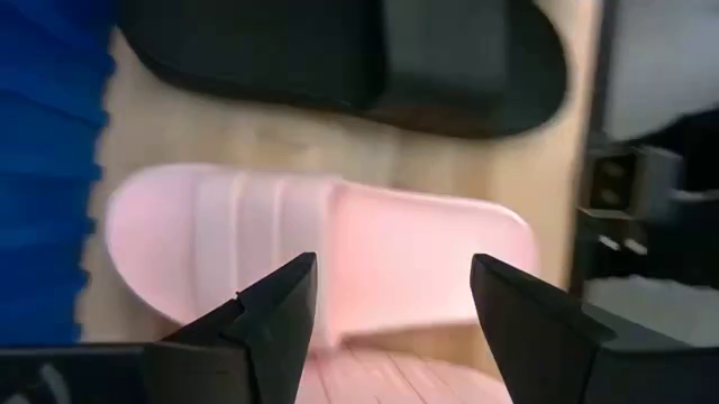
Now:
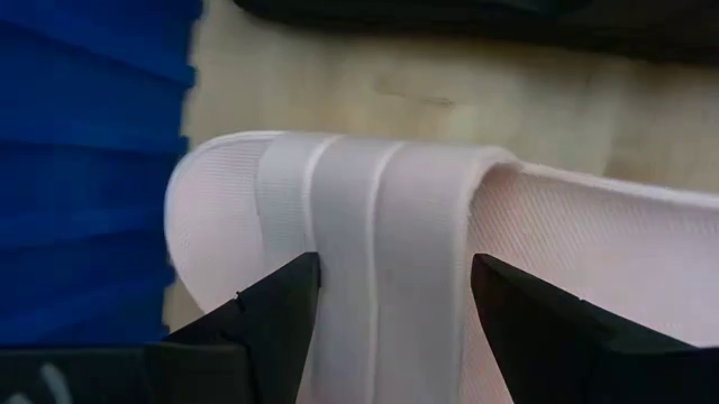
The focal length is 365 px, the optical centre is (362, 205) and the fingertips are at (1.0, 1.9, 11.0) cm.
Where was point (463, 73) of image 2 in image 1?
[311, 129]
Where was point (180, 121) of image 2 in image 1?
[93, 153]
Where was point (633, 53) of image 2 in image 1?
[398, 125]
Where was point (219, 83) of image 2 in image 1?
[131, 126]
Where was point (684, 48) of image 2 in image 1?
[417, 126]
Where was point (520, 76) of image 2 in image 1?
[342, 132]
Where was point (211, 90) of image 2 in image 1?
[123, 130]
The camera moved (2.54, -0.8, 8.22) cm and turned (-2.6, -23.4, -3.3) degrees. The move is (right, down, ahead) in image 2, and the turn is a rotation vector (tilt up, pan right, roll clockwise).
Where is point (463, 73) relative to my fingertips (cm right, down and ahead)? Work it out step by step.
In image 1: (311, 129)
Lens distortion: small
With the camera's turn undone = (311, 129) rotated by (2.6, 23.4, 3.3) degrees = (468, 110)
Shift in y = 110 - 73 = 37 px
Pixels from centre = 110 - 205 = -95 px
Depth = (focal length * move down - pixels from centre * move ahead) / shift = (365 * (-0.8) - (-95) * 8.22) / 37 = (-292 - (-780.9)) / 37 = 488.9 / 37 = 13.2 cm
Right of the camera = (x - centre x) * depth / focal length = (463 - 362) * 13.2 / 365 = 3.7 cm
Down from the camera = (y - centre y) * depth / focal length = (73 - 205) * 13.2 / 365 = -4.8 cm
Offset = (right, down, depth) - fingertips = (3.7, -4.8, 13.2) - (1.0, 1.9, 11.0) = (2.7, -6.7, 2.2) cm
If I closed now, would that point be between the fingertips? no
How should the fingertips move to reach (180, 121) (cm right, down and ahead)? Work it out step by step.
In image 1: (93, 153)
Lens distortion: small
With the camera's turn undone = (93, 153) rotated by (2.6, 23.4, 3.3) degrees = (280, 137)
Shift in x = 280 - 180 = 100 px
Pixels from centre = 280 - 362 = -82 px
Depth = (focal length * move right - pixels from centre * move ahead) / shift = (365 * 2.54 - (-82) * 8.22) / 100 = (927.1 - (-674.04)) / 100 = 1601.14 / 100 = 16.0 cm
Right of the camera = (x - centre x) * depth / focal length = (180 - 362) * 16.0 / 365 = -8.0 cm
Down from the camera = (y - centre y) * depth / focal length = (121 - 205) * 16.0 / 365 = -3.7 cm
Offset = (right, down, depth) - fingertips = (-8.0, -3.7, 16.0) - (1.0, 1.9, 11.0) = (-9.0, -5.6, 5.0) cm
If I closed now, would that point be between the fingertips? no
